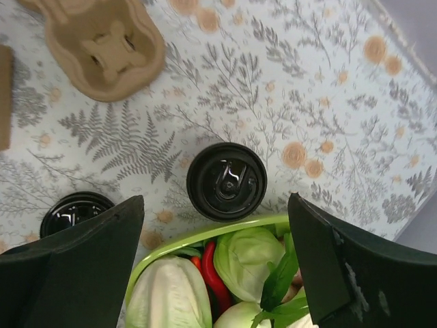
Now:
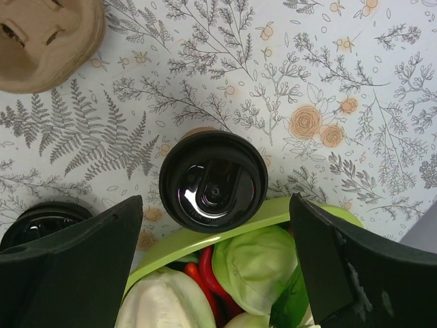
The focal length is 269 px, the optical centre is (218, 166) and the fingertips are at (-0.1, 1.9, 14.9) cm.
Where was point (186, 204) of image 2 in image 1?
[207, 193]
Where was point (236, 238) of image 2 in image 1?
[237, 232]
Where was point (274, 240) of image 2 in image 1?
[266, 236]
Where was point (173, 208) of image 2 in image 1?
[196, 196]
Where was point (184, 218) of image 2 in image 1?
[204, 203]
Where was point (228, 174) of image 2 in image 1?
[240, 173]
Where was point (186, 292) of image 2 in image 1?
[192, 277]
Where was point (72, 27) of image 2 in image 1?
[140, 64]
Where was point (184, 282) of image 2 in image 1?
[191, 268]
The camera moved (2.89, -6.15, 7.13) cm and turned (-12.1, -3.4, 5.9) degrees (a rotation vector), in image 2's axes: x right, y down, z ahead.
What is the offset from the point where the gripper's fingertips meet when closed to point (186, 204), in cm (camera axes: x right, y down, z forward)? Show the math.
Same point in image 1: (207, 193)
Lens distortion: small
Without the rotation = (207, 193) rotated by (12.1, 3.4, -5.9) degrees = (223, 136)
Disparity in y = 136 − 204 = -68 px
Pixels from centre = 136 − 166 = -30 px
Depth = (focal length × move down − pixels from centre × move ahead) ÷ disparity = (269 × (-6.15) − (-30) × 7.13) ÷ (-68) = (-1654.35 − (-213.9)) ÷ (-68) = -1440.45 ÷ (-68) = 21.2 cm
Right of the camera = (x − centre x) × depth ÷ focal length = (186 − 218) × 21.2 ÷ 269 = -2.5 cm
Down from the camera = (y − centre y) × depth ÷ focal length = (204 − 166) × 21.2 ÷ 269 = 3.0 cm
From the fingertips = (right, down, depth) − fingertips = (-2.5, 3.0, 21.2) − (-0.1, 1.9, 14.9) = (-2.4, 1.1, 6.3) cm
Between the fingers? no
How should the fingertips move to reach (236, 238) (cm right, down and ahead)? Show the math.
Same point in image 1: (237, 232)
Lens distortion: small
Without the rotation = (237, 232) rotated by (12.1, 3.4, -5.9) degrees = (256, 171)
Disparity in y = 171 − 238 = -67 px
Pixels from centre = 171 − 166 = 5 px
Depth = (focal length × move down − pixels from centre × move ahead) ÷ disparity = (269 × (-6.15) − 5 × 7.13) ÷ (-67) = (-1654.35 − 35.65) ÷ (-67) = -1690 ÷ (-67) = 25.2 cm
Right of the camera = (x − centre x) × depth ÷ focal length = (236 − 218) × 25.2 ÷ 269 = 1.7 cm
Down from the camera = (y − centre y) × depth ÷ focal length = (238 − 166) × 25.2 ÷ 269 = 6.7 cm
From the fingertips = (right, down, depth) − fingertips = (1.7, 6.7, 25.2) − (-0.1, 1.9, 14.9) = (1.8, 4.8, 10.3) cm
Between the fingers? no
